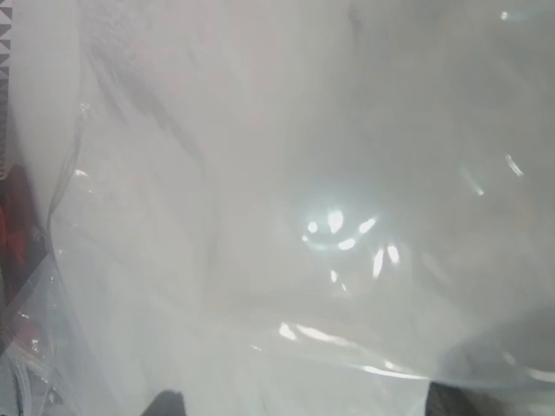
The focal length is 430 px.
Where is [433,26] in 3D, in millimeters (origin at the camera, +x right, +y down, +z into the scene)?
(32, -35, 86)

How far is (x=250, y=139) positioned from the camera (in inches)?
5.33

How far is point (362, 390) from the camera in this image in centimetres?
13.3

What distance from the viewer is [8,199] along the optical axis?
43.8cm

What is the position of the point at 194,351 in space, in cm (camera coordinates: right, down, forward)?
(-4.0, 6.2, 20.9)

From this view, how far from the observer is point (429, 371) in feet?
0.375

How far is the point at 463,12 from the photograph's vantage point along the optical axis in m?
0.081

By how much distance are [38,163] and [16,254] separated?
0.383ft

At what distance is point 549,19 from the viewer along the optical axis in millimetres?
73

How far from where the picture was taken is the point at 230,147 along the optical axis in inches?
5.68

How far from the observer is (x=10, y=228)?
43.3cm

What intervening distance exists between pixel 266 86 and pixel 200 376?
0.462 feet

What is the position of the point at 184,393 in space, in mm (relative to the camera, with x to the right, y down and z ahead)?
(-48, 87, 228)

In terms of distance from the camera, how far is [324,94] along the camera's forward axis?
111 mm
